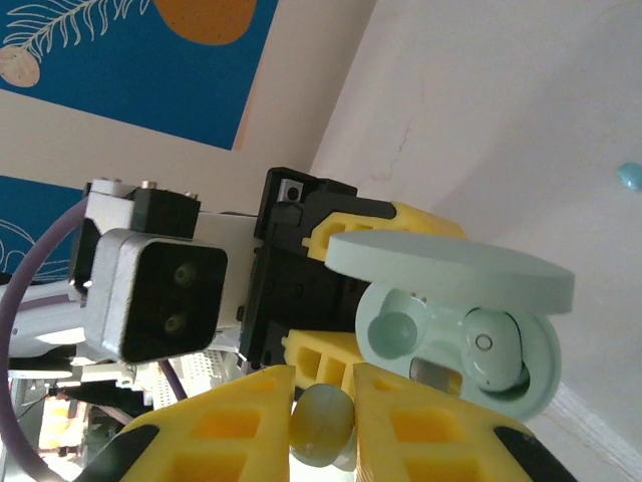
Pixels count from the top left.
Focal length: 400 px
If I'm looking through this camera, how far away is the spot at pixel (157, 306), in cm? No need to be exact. The camera is 13 centimeters from the spot at pixel (157, 306).
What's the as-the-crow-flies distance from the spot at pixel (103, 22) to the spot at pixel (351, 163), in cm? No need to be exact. That's roughly 39 centimeters.
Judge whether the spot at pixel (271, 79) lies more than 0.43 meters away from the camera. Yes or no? yes
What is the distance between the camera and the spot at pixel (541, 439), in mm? Estimated at 321 millimeters.
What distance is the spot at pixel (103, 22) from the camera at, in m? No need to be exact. It's roughly 0.53 meters from the lens.
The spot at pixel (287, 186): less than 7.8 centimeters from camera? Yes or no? no
